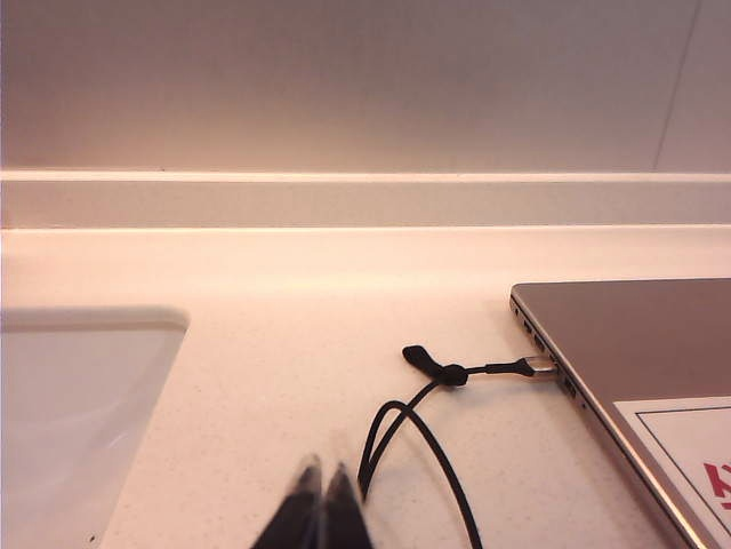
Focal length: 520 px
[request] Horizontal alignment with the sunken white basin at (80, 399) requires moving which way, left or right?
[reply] left
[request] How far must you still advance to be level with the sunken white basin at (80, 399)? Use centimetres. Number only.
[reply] 15.2
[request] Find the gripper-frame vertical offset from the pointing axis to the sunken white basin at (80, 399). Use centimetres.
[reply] down: 12.0
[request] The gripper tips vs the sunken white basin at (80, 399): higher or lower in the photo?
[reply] lower
